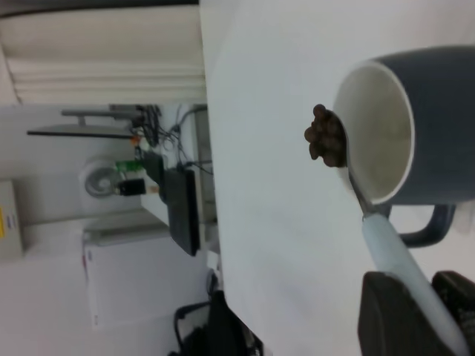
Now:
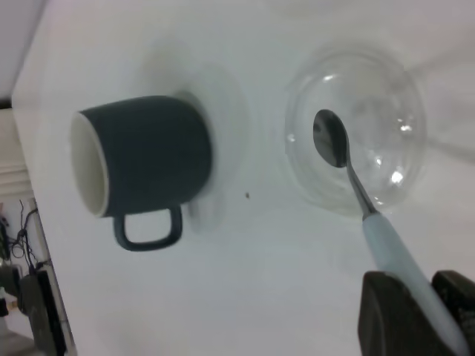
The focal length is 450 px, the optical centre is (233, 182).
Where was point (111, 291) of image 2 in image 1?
[285, 234]
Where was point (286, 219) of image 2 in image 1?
out of view
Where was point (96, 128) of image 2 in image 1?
[409, 93]
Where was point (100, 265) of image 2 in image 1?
[277, 203]
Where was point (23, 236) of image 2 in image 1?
[176, 132]
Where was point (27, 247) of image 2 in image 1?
[179, 143]
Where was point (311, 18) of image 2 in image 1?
out of view
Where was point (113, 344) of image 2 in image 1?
[271, 282]
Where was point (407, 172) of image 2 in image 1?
out of view
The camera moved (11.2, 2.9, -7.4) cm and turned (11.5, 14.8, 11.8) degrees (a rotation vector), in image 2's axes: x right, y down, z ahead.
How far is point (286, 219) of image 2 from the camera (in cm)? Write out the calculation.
Match in image 1: out of view, so can't triangulate
Depth ≈ 30.1 cm
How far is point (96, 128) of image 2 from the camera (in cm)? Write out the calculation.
Match in image 1: (409, 93)
Lens distortion: small
Without the rotation = (409, 93) rotated by (-11.5, -14.8, -11.8) degrees = (272, 167)
Disparity in x = 272 - 96 = 176 px
Pixels from centre = 272 - 233 = 39 px
Depth = (focal length · move right - pixels from centre · move ahead) / disparity = (450 · 11.2 - 39 · (-7.4)) / 176 = (5040 - (-288.6)) / 176 = 5328.6 / 176 = 30.3 cm
